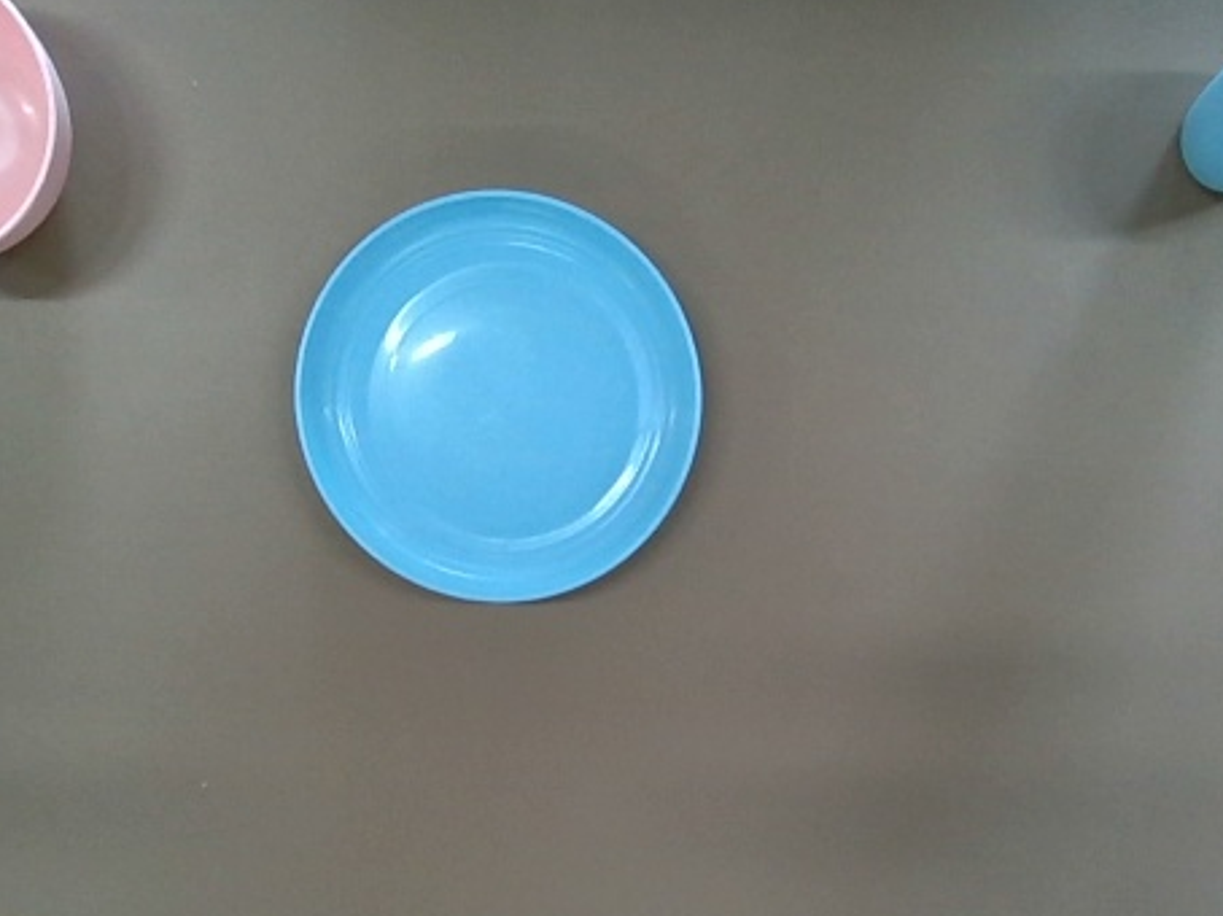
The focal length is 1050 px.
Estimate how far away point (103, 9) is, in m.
0.503
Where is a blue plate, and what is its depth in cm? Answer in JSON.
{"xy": [497, 367], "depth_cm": 52.6}
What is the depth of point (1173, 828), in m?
0.570
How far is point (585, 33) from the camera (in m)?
0.508
